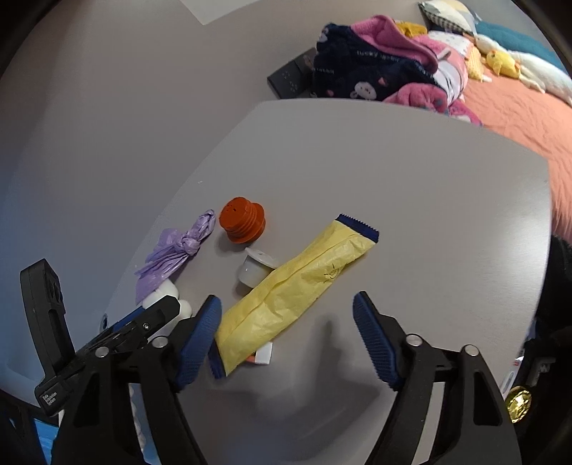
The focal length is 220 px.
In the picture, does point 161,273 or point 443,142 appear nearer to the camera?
point 443,142

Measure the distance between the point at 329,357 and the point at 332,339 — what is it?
0.043ft

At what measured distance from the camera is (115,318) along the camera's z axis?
30.2 cm

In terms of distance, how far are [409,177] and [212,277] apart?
0.217 meters

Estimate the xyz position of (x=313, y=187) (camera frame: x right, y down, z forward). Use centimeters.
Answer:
(2.6, -5.3, 21.2)

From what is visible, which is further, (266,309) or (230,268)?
(230,268)

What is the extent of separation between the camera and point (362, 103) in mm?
243

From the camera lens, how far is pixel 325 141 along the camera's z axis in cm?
23.7

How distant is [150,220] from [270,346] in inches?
13.55

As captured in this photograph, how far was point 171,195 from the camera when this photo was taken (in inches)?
14.59

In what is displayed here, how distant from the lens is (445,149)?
15.6 centimetres

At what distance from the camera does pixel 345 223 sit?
169 millimetres

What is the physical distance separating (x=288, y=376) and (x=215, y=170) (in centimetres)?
31.2

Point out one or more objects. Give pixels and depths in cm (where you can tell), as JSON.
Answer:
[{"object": "black bin bag", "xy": [560, 283]}, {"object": "grey table", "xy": [429, 200], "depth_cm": 14.7}, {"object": "long yellow wrapper", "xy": [297, 283], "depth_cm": 14.1}, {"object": "plush duck", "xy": [504, 63]}, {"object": "salmon cover", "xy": [518, 114]}, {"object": "black box", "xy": [291, 77], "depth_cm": 39.9}]

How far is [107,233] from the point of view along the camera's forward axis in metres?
0.305

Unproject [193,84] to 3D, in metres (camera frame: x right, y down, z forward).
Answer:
(-0.166, -0.281, 0.293)

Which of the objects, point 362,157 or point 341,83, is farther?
point 341,83

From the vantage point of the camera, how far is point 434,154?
161 millimetres
